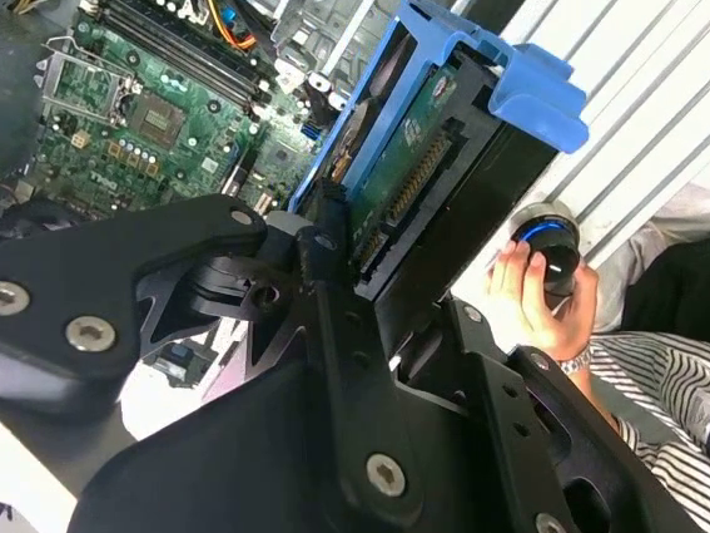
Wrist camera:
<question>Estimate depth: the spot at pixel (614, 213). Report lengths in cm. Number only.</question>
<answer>49.4</answer>
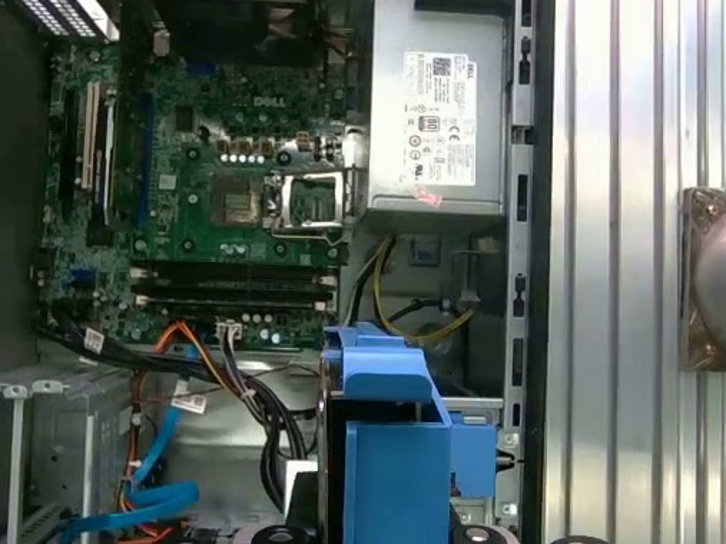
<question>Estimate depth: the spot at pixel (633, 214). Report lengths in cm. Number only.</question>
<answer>51.0</answer>
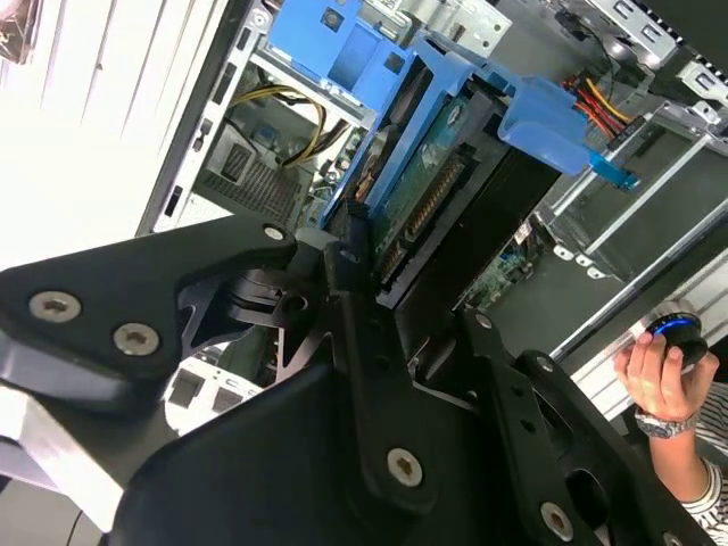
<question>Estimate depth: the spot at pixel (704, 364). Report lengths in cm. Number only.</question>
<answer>53.5</answer>
